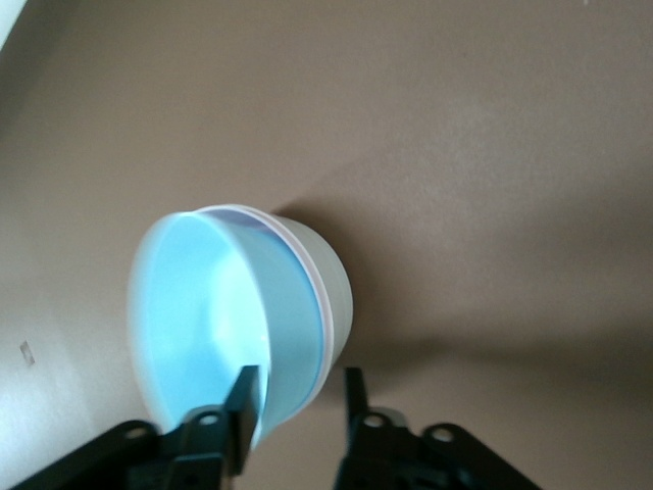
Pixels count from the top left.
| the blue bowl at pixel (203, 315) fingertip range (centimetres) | 10.1 |
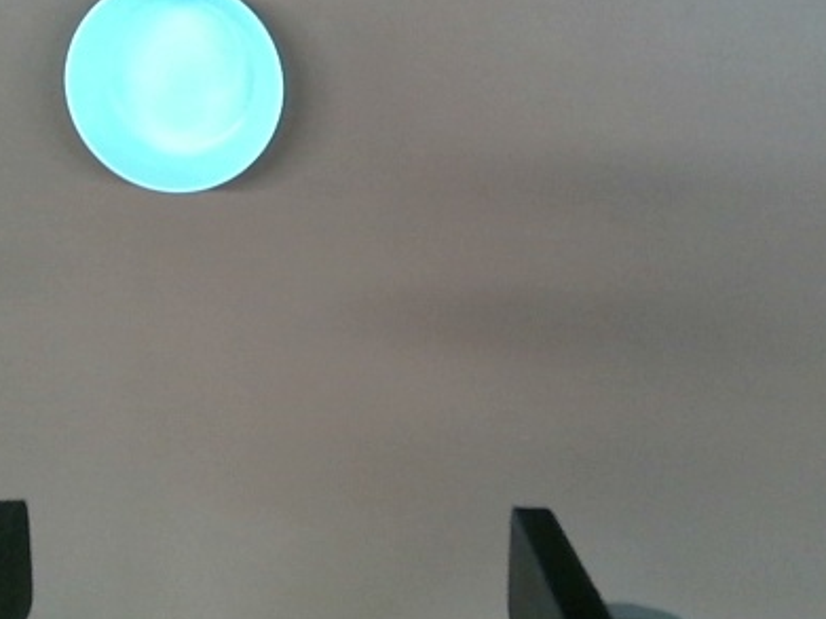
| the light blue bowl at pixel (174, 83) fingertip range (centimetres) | 36.8 |
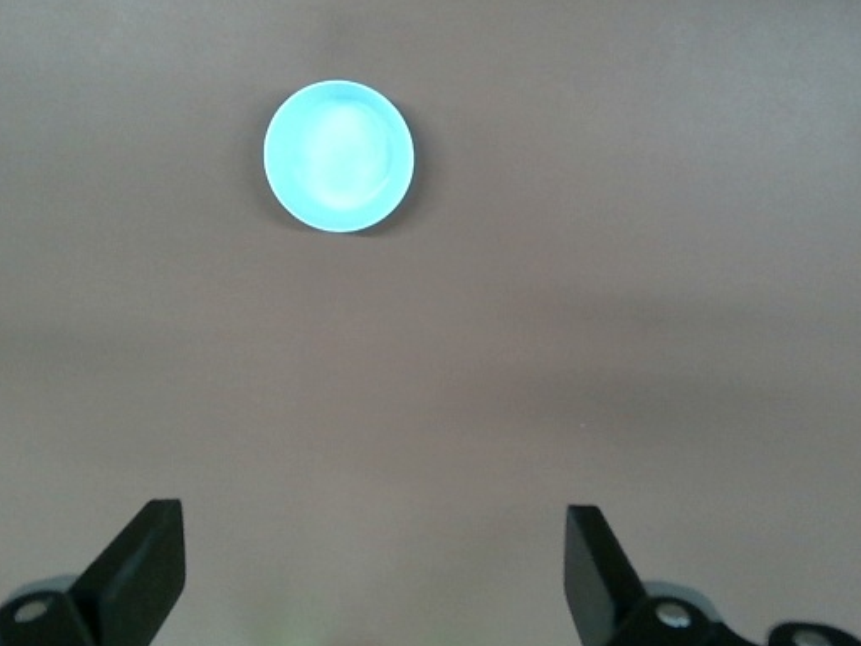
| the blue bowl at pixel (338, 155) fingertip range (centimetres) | 43.4 |
